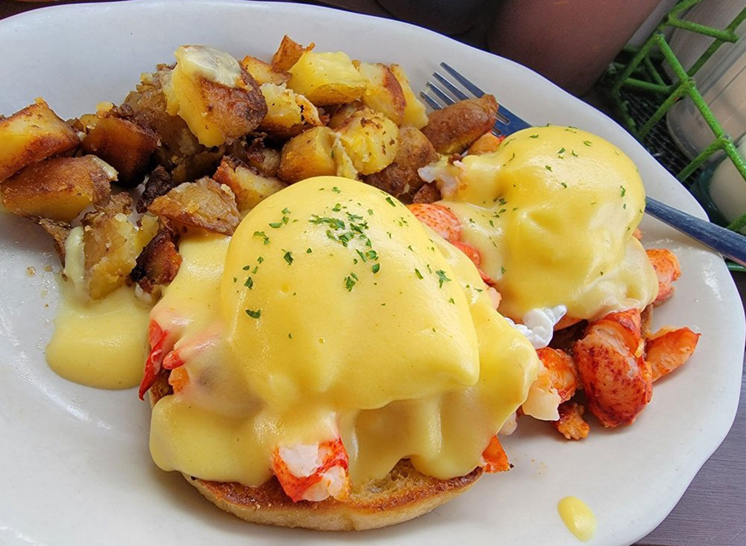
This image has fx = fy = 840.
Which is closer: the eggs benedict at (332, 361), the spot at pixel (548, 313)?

eggs benedict at (332, 361)

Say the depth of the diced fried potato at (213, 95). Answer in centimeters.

22.8

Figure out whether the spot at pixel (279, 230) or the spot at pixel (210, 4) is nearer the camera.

spot at pixel (279, 230)

